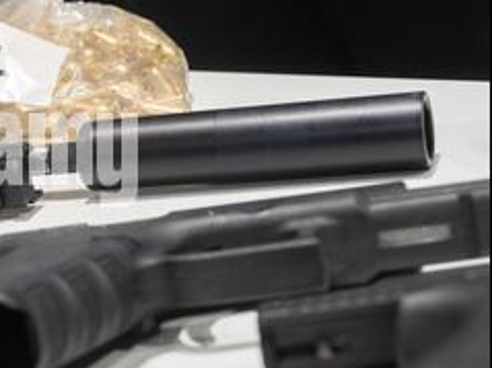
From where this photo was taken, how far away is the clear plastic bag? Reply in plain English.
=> That's 28.9 inches.
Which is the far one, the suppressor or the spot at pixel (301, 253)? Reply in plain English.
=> The suppressor is the farther one.
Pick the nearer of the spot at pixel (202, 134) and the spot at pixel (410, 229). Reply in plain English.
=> Should be the spot at pixel (410, 229).
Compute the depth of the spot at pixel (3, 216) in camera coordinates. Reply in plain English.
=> Close to 26.2 inches.
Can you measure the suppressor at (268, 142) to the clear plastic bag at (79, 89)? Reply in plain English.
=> It comes to 5.2 inches.
